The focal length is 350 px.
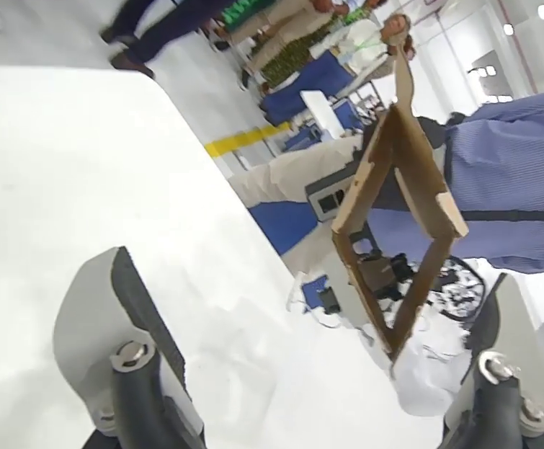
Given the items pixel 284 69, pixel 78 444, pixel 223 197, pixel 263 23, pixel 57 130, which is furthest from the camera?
pixel 284 69

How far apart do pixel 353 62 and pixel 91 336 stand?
3.290 meters

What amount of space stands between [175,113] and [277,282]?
1.352 feet

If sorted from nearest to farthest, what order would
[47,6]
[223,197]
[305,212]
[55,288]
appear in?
[55,288] < [223,197] < [305,212] < [47,6]

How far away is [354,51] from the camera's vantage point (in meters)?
2.931

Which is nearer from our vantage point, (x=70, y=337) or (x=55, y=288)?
(x=70, y=337)

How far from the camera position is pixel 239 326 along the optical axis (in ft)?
1.930

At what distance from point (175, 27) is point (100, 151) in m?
1.607

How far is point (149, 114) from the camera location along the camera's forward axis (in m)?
0.685

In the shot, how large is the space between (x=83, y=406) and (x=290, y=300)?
49.3 centimetres

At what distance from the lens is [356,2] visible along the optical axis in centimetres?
302.9

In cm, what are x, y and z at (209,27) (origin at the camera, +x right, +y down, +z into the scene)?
(-55.7, -176.5, 334.4)

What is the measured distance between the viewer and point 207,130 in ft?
8.023

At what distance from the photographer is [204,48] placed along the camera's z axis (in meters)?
3.134

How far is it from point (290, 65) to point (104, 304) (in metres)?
3.843

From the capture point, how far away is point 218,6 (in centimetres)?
180.9

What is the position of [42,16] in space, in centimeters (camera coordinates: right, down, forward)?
(-100.7, -91.1, 167.5)

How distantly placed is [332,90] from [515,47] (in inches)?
210.27

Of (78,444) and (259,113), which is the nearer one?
(78,444)

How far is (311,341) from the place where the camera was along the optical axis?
2.588ft

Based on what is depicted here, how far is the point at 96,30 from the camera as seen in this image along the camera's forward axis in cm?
195.6

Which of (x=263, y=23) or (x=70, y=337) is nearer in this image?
(x=70, y=337)

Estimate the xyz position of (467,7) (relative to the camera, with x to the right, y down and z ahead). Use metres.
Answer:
(3.602, -4.049, 6.218)
